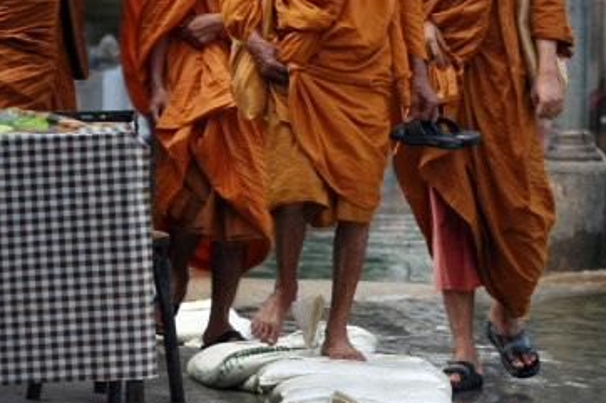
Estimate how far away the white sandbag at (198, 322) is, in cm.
1147.7
